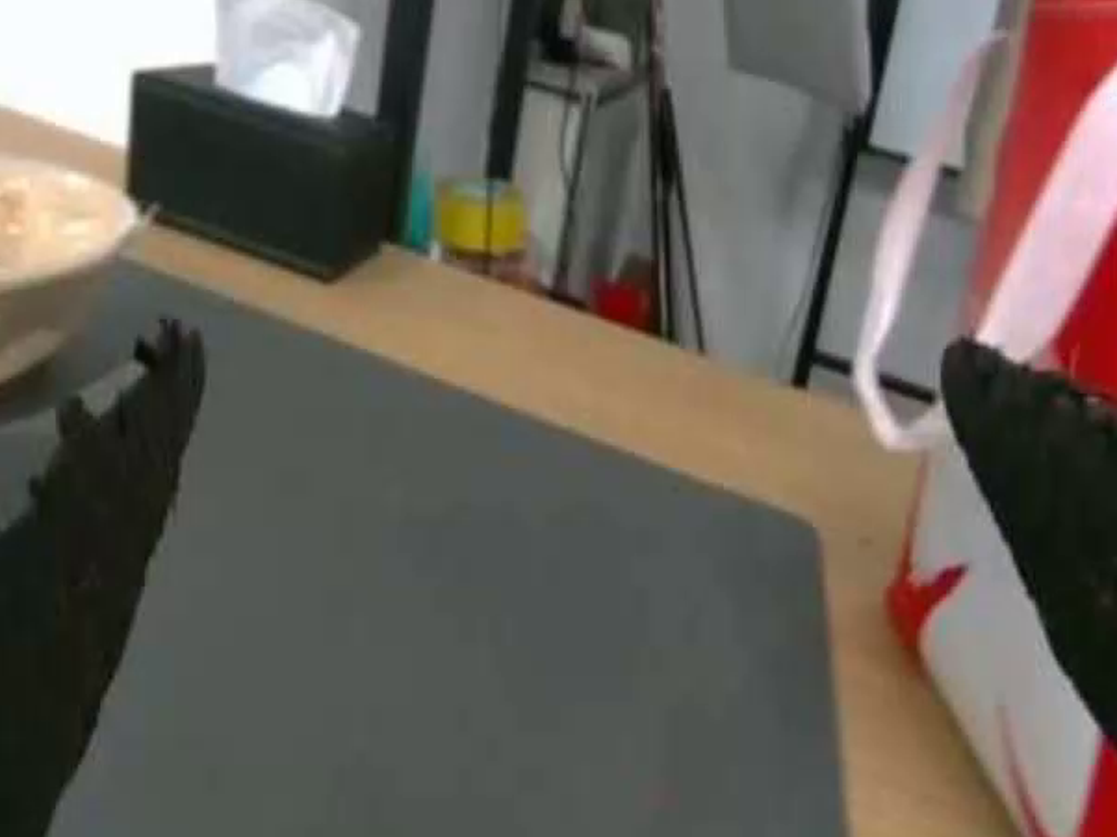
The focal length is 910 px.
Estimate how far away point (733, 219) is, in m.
3.172
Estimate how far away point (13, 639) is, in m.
0.079
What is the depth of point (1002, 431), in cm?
10.9
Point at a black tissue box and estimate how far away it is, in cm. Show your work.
Location: (294, 190)
Edge pixels: (131, 129), (394, 213)
Size in the image = √((394 - 131)² + (213 - 129)²) = 276 px
Physical size ≈ 24.2 cm
Distance from the camera = focal length × physical size / size in the image = 910 × 24.2 / 276 = 79.8 cm
